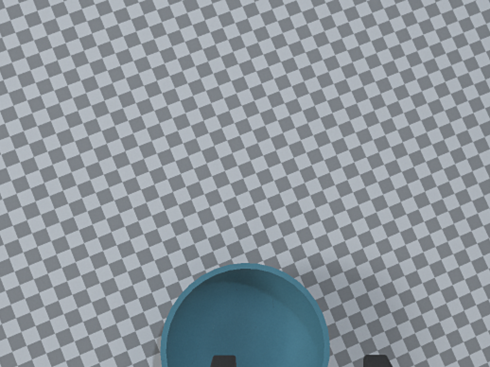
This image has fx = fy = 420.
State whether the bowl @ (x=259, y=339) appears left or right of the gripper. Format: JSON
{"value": "left"}
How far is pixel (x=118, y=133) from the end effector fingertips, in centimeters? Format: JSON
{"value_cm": 18.0}
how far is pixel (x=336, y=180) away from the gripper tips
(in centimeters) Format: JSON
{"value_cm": 14.0}
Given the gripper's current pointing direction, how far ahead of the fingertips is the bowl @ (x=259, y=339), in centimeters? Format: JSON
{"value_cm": 9.1}
